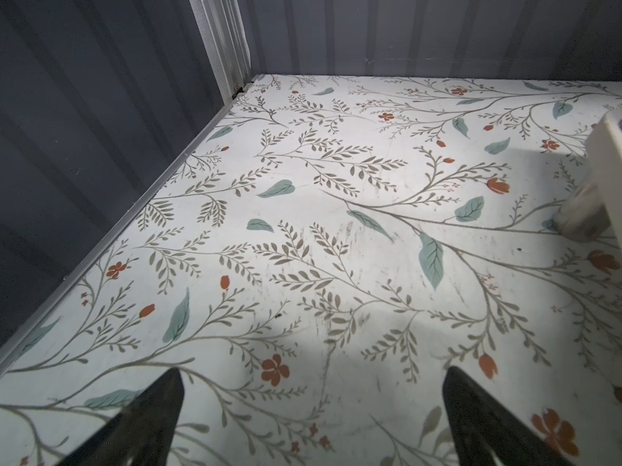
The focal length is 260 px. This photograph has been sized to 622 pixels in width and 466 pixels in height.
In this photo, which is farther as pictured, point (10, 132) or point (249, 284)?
point (10, 132)

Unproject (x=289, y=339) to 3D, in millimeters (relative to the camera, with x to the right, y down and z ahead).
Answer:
(-12, 56, 147)

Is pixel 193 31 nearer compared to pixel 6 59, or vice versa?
pixel 6 59

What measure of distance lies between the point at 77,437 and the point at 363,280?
0.543 ft

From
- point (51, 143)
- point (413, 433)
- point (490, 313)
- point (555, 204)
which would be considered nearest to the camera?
point (413, 433)

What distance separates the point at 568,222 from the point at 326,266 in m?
0.155

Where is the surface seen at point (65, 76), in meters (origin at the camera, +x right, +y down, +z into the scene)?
(-0.213, -0.127, 0.228)

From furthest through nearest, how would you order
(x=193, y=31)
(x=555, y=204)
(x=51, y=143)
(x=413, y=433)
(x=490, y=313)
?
(x=193, y=31) > (x=51, y=143) > (x=555, y=204) > (x=490, y=313) > (x=413, y=433)

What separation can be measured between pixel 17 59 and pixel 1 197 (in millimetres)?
98

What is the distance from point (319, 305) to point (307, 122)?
0.649 feet

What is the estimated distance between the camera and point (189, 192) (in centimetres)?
23.3

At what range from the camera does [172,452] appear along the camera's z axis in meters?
0.122

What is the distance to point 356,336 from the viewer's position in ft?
0.475

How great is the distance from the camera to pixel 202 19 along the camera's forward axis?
35.7 cm

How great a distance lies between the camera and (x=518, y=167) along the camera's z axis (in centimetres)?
20.9

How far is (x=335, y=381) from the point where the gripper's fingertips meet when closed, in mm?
45

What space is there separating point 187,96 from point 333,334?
14.23 inches

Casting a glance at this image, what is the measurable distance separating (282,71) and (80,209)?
0.326 meters

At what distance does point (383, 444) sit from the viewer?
116 mm

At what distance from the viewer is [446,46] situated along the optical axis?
0.328m

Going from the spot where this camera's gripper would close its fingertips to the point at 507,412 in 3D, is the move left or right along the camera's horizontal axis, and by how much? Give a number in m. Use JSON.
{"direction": "right", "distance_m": 0.054}

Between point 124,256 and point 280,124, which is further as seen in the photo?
point 280,124

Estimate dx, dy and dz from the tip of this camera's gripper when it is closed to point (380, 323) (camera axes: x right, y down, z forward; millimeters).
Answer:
(39, -3, 53)

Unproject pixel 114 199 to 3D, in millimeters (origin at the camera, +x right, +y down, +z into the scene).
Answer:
(-214, -34, 286)

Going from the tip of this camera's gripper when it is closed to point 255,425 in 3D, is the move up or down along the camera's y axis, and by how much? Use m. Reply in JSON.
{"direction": "down", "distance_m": 0.035}

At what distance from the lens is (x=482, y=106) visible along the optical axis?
0.268 metres

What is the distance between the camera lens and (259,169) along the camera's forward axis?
0.800 feet
